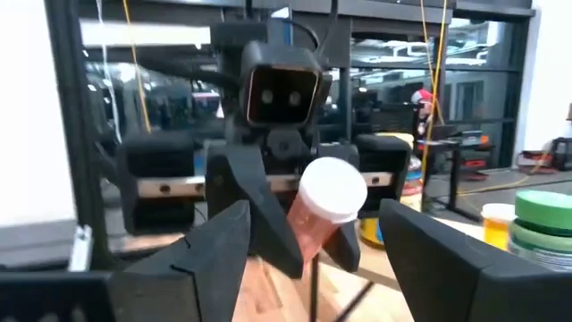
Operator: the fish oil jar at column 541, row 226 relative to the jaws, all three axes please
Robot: right: 189 millimetres; down: 74 millimetres; forward: 102 millimetres
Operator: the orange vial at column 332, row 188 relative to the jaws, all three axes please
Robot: right: 5 millimetres; up: 7 millimetres; forward: 4 millimetres
